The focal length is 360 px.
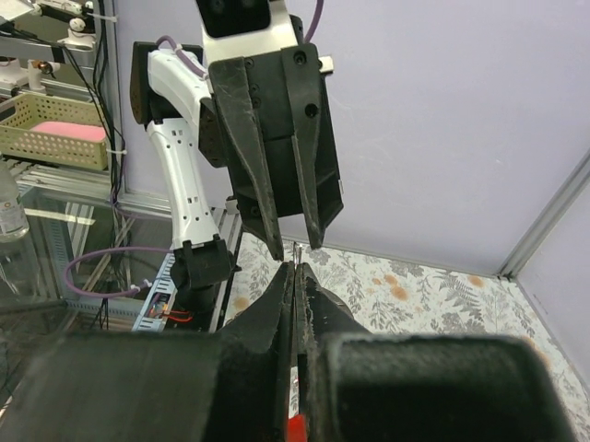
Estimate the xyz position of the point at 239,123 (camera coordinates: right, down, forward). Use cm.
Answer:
(-3.3, -5.7, 20.2)

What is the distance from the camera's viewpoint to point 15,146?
863 millimetres

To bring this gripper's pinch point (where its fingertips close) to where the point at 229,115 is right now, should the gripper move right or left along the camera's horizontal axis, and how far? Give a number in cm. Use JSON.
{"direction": "left", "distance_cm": 3.8}

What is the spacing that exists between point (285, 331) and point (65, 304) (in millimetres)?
637

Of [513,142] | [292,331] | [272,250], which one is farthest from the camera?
[513,142]

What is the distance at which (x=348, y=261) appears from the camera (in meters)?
0.83

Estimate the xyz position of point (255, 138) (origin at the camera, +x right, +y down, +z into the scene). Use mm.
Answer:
(-23, -47, 198)

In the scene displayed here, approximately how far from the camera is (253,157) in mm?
192

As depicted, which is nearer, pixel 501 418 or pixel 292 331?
pixel 501 418

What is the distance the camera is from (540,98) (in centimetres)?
71.6

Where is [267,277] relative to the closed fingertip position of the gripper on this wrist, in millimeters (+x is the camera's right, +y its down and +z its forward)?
(-61, 88, 587)

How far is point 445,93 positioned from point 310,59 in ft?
2.00

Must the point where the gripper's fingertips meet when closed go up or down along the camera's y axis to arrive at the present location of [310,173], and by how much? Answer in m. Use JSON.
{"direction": "up", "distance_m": 0.045}

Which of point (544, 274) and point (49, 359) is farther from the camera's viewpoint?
point (544, 274)

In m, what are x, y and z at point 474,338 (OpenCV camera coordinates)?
(0.017, 0.011, 0.034)

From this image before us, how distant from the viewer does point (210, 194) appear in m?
0.86

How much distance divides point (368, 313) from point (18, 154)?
905 mm

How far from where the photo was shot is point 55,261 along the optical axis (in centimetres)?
65.0

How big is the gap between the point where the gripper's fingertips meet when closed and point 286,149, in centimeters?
9.9

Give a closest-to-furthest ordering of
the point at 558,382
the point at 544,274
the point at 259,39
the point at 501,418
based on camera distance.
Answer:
the point at 501,418 → the point at 259,39 → the point at 558,382 → the point at 544,274

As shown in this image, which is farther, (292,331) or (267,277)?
(267,277)

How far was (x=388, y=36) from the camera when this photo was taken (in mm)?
660

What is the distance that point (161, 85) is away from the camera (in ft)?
1.54

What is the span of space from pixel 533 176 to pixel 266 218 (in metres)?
0.85

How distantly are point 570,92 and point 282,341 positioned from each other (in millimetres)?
883

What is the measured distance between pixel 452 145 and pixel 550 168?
24.0cm

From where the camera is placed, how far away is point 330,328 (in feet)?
0.27
